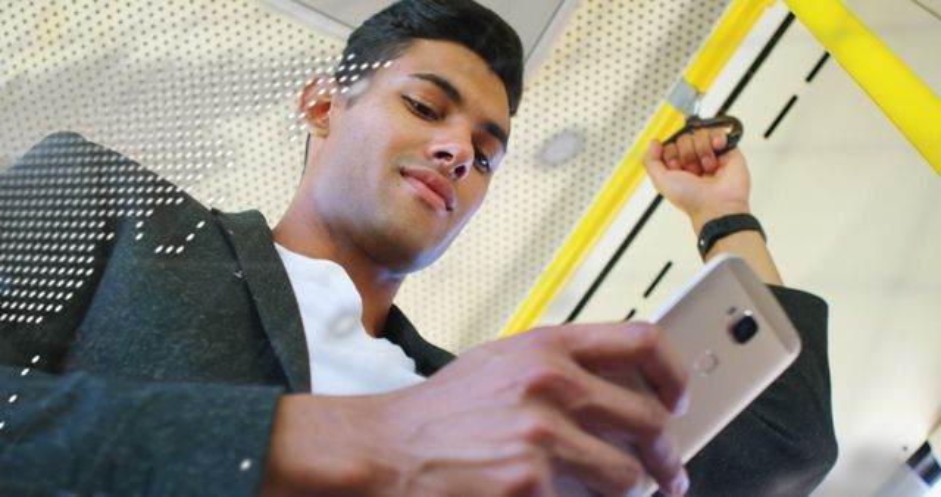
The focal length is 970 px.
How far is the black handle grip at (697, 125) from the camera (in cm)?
111.7
